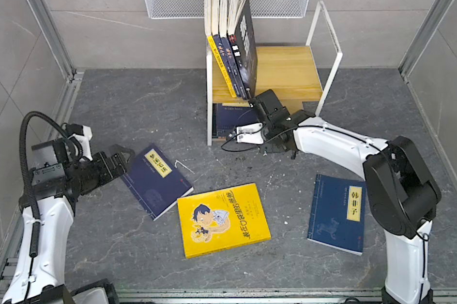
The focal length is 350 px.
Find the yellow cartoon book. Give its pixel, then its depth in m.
(211, 223), 0.874 m
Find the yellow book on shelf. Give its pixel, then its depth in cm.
(207, 2), 80.2 cm
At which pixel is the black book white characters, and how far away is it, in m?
(241, 38), 0.802 m
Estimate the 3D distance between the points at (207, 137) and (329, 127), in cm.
42.5
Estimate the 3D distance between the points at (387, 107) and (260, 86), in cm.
49.3
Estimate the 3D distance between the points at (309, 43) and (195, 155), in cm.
45.9
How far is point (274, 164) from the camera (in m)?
1.000
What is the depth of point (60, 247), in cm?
50.6
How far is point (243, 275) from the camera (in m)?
0.813
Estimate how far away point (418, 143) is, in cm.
105.1
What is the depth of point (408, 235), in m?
0.537
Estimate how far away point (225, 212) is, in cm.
89.0
